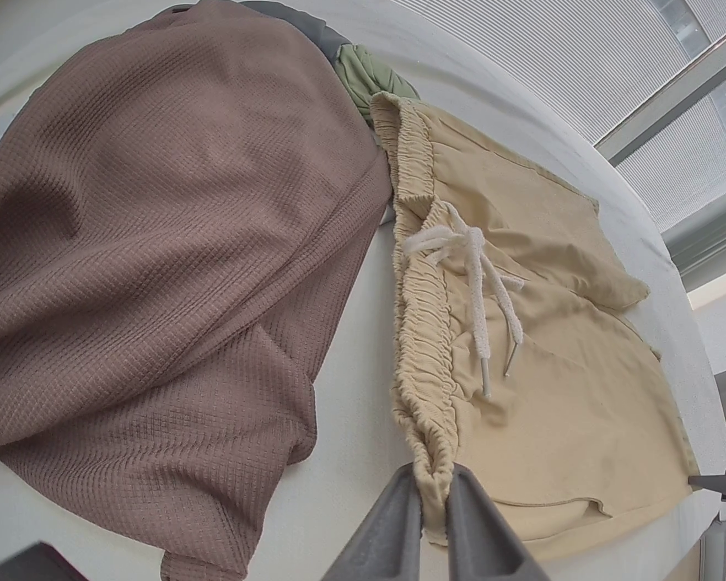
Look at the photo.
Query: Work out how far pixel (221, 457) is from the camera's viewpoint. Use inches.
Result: 3.7 in
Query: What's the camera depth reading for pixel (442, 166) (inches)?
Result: 7.8 in
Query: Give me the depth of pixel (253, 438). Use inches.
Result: 4.1 in
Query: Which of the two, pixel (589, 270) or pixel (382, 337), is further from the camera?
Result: Pixel (589, 270)
